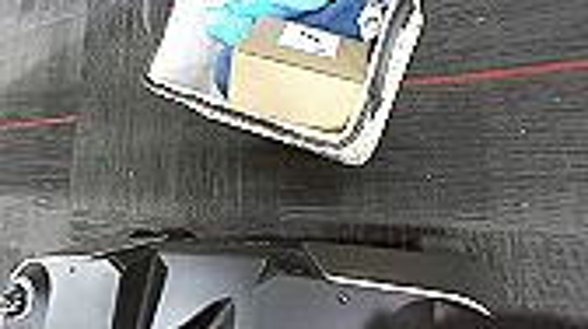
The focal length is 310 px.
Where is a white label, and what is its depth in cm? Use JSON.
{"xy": [309, 40], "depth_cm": 42.4}
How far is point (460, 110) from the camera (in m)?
0.497
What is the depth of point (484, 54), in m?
0.491
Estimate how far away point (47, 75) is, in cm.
91.2
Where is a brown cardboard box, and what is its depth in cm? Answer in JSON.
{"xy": [295, 85], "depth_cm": 38.2}
